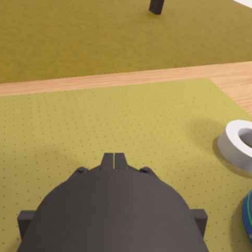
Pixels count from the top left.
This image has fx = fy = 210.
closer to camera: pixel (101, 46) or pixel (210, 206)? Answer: pixel (210, 206)
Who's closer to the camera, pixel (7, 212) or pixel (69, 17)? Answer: pixel (7, 212)
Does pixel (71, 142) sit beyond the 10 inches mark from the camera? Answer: no
